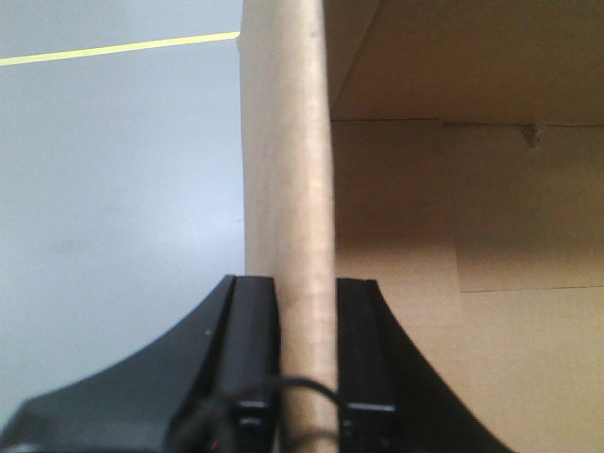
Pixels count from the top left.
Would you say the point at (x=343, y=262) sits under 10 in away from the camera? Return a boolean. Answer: false
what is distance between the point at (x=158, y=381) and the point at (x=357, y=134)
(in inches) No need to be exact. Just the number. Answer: 12
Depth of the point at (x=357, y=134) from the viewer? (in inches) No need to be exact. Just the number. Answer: 14
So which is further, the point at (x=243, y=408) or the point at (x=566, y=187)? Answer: point at (x=566, y=187)
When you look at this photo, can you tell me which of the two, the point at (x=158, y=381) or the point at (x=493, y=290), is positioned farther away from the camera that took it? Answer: point at (x=493, y=290)
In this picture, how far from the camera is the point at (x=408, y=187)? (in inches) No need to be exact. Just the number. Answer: 14
